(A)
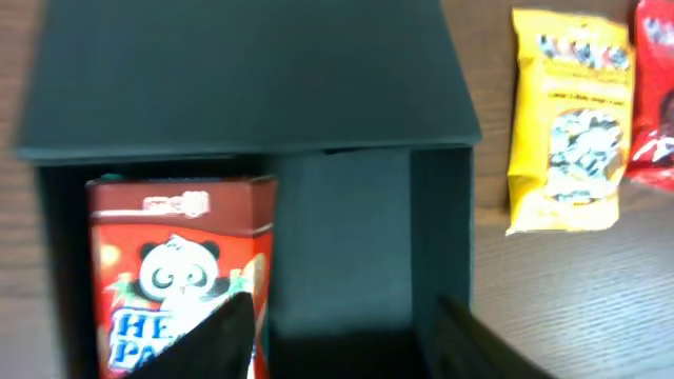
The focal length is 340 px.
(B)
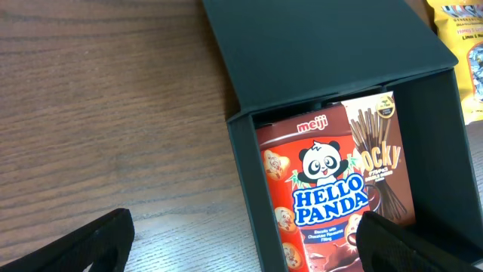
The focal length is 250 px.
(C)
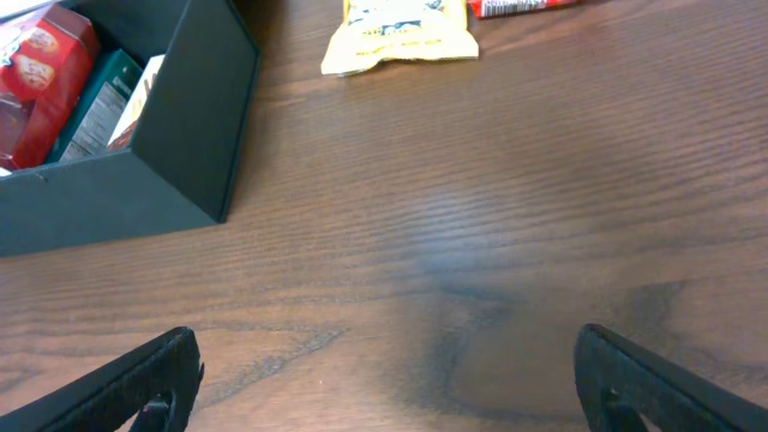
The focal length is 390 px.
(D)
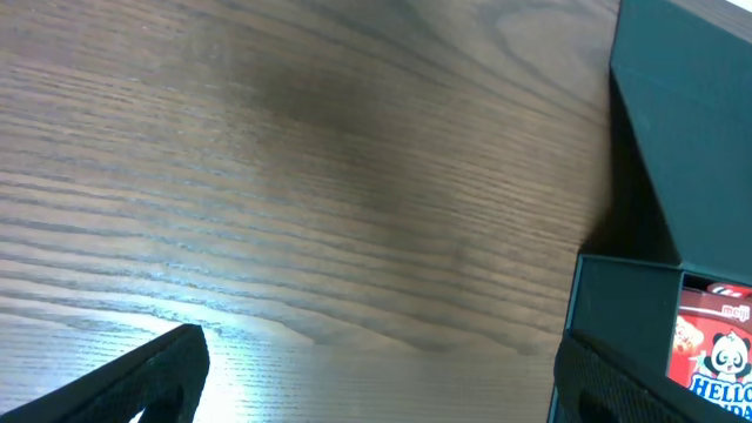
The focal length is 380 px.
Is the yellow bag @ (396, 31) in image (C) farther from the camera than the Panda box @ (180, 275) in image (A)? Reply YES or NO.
YES.
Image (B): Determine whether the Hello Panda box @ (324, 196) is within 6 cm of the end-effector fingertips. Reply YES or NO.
NO.
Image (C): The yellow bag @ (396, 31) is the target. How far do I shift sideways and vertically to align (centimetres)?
right by 1.0, then up by 7.5
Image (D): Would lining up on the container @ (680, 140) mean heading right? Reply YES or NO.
YES.
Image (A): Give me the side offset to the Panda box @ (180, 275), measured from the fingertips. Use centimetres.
left by 6.5
